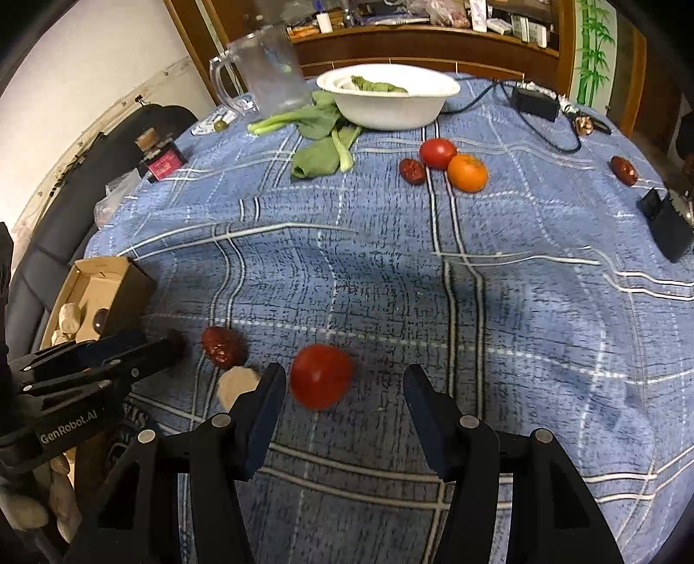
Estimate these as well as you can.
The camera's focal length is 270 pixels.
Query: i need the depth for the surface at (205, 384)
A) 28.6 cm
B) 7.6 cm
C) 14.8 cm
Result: C
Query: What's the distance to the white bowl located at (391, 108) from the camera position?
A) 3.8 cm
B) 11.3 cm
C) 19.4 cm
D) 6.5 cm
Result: C
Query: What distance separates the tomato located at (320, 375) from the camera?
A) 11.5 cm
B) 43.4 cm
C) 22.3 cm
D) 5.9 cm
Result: A
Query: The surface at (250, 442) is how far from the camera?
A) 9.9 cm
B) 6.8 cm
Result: B
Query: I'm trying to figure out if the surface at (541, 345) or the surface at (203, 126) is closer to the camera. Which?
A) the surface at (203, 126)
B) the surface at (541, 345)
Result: B
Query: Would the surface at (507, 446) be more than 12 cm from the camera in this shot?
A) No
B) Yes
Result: A
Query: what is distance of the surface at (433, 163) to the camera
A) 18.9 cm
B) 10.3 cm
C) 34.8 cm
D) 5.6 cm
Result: A
